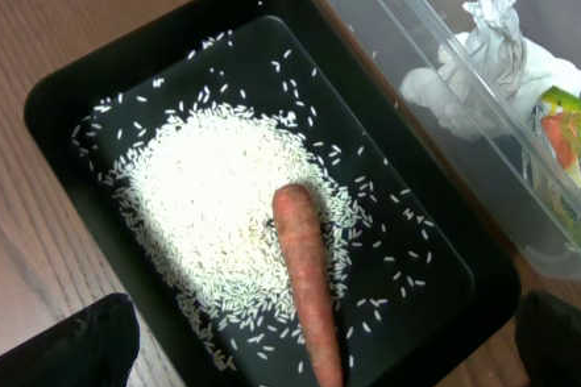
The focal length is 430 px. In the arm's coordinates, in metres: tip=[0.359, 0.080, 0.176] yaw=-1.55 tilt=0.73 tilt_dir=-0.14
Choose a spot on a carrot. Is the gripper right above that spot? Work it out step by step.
Carrot: pixel (295, 213)
Where the gripper would land: (279, 292)
Gap right in the image ≈ 0.007 m
Gap up in the image ≈ 0.046 m
Image right, in the arm's axes = (cos(yaw), sin(yaw)) = (cos(-1.55), sin(-1.55)) = (0.021, -1.000)
Image up, in the arm's axes = (-sin(yaw), cos(yaw)) = (1.000, 0.021)
Move = gap right × image right + gap up × image up = 0.007 × (0.021, -1.000) + 0.046 × (1.000, 0.021) = (0.046, -0.006) m
New position = tip + move = (0.359, 0.080) + (0.046, -0.006) = (0.405, 0.074) m
Distance to move = √(0.046² + (-0.006)²) = 0.046 m
Lined up (within 0.02 m)? 0.046 ≥ 0.02, so no
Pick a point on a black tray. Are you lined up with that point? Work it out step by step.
Black tray: pixel (439, 321)
Where the gripper would land: (279, 292)
Gap right in the image ≈ 0.104 m
Gap up in the image ≈ -0.017 m
Image right, in the arm's axes = (cos(yaw), sin(yaw)) = (cos(-1.55), sin(-1.55)) = (0.021, -1.000)
Image up, in the arm's axes = (-sin(yaw), cos(yaw)) = (1.000, 0.021)
Move = gap right × image right + gap up × image up = 0.104 × (0.021, -1.000) + (-0.017) × (1.000, 0.021) = (-0.015, -0.104) m
New position = tip + move = (0.359, 0.080) + (-0.015, -0.104) = (0.344, -0.024) m
Distance to move = √((-0.015)² + (-0.104)²) = 0.105 m
Lined up (within 0.02 m)? 0.105 ≥ 0.02, so no
